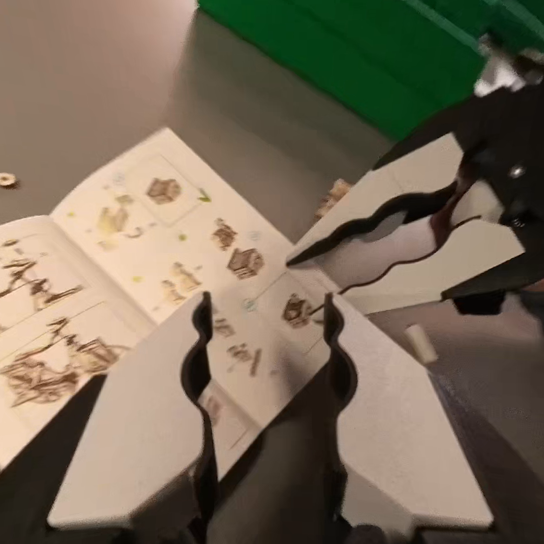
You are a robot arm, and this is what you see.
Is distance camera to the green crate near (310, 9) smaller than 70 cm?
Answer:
yes
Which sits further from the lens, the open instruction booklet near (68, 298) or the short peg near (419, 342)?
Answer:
the short peg
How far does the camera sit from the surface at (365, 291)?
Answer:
about 18.6 cm
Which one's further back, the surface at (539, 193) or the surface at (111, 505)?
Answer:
the surface at (539, 193)
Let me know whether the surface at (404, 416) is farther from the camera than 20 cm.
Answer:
no
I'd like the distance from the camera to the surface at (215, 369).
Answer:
about 19.4 cm
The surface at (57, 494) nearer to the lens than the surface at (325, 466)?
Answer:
yes
